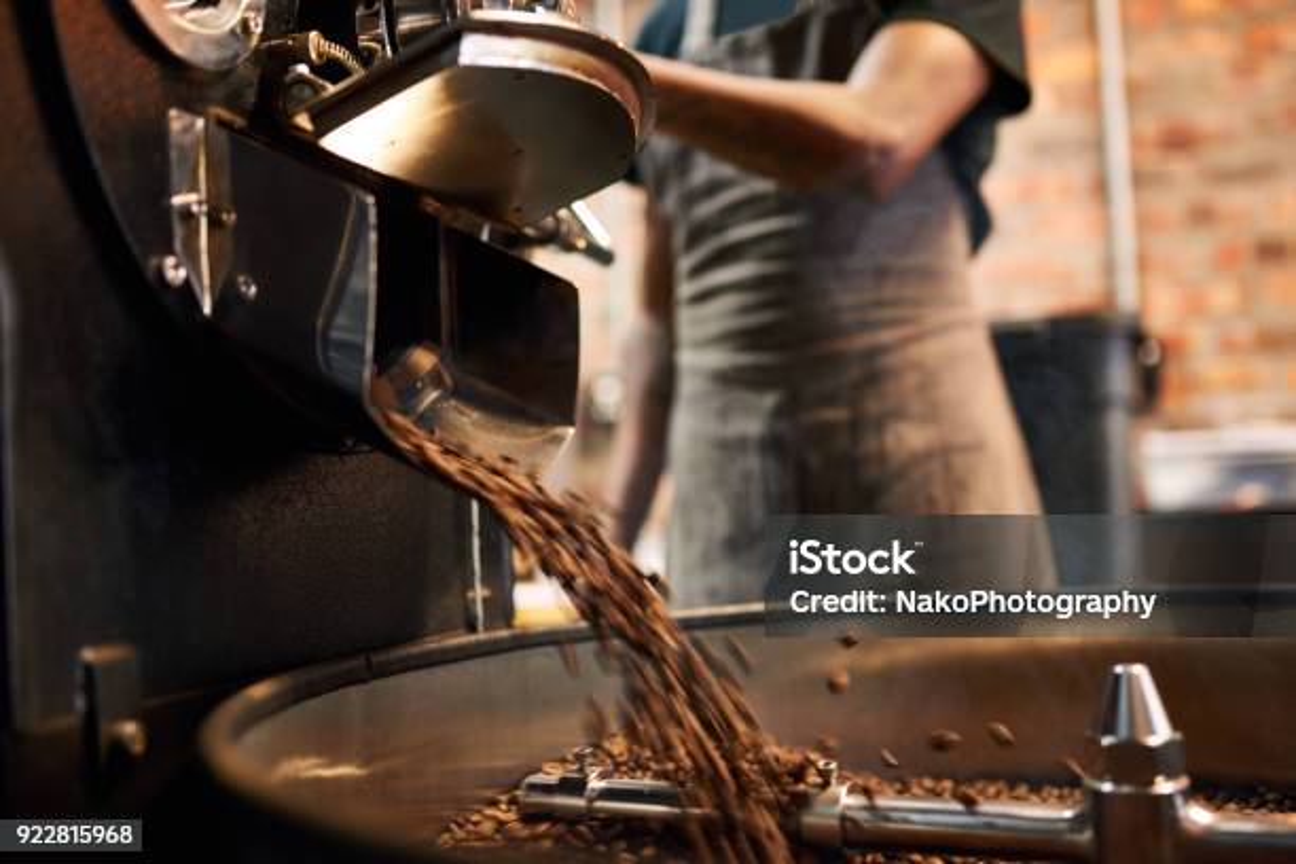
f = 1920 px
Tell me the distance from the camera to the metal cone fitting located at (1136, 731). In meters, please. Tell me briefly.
1.167 metres from the camera.
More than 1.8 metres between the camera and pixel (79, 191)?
No.
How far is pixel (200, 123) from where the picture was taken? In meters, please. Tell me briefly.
1.173 metres or so.
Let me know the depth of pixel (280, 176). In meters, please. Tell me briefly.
Roughly 1.163 metres.
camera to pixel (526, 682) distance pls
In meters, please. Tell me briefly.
Estimated at 1.365 metres.
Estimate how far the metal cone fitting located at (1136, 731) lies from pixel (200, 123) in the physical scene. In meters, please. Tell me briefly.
My estimate is 0.680 metres.
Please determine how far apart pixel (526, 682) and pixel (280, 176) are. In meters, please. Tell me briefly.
It's about 0.412 metres.
